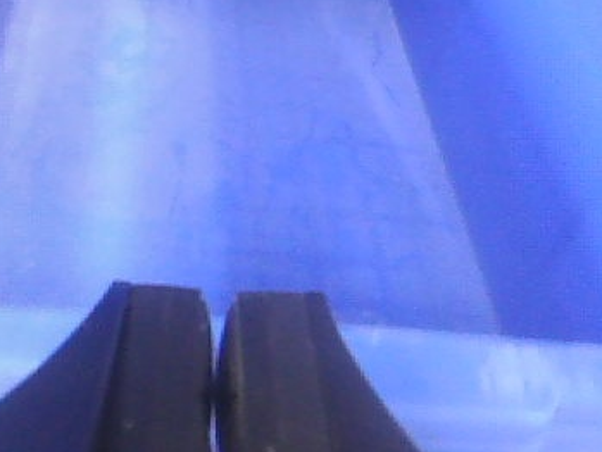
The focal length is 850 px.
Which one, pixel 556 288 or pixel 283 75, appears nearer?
pixel 556 288

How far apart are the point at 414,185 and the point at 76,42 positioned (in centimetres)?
23.0

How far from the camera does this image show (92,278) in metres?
0.409

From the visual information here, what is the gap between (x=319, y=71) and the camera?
0.564 meters

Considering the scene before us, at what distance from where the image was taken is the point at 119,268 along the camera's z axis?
417mm

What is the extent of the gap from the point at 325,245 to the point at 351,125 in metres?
0.106

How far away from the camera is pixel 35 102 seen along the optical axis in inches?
18.99

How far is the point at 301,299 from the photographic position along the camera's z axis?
0.114 m

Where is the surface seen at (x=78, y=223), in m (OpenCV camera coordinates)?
(-0.114, -0.001, 0.429)

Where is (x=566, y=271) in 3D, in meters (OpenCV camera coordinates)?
(0.116, 0.019, 0.398)

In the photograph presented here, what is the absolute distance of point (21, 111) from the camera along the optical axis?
0.475m

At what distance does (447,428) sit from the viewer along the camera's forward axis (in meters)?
0.210

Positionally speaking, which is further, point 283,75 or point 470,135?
point 283,75

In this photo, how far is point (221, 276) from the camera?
1.409 feet

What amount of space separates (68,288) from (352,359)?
32.0 centimetres

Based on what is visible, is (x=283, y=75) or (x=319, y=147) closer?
(x=319, y=147)

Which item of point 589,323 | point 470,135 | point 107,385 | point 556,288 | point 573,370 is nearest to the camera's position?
point 107,385

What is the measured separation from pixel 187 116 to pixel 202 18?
0.350 ft

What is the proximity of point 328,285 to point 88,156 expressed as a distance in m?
0.150

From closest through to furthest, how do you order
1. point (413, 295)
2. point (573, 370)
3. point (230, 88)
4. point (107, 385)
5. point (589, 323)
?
point (107, 385), point (573, 370), point (589, 323), point (413, 295), point (230, 88)

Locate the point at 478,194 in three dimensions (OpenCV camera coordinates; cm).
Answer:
(9.6, -1.8, 48.2)

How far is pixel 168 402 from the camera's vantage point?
0.093m

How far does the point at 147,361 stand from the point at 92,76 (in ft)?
1.438
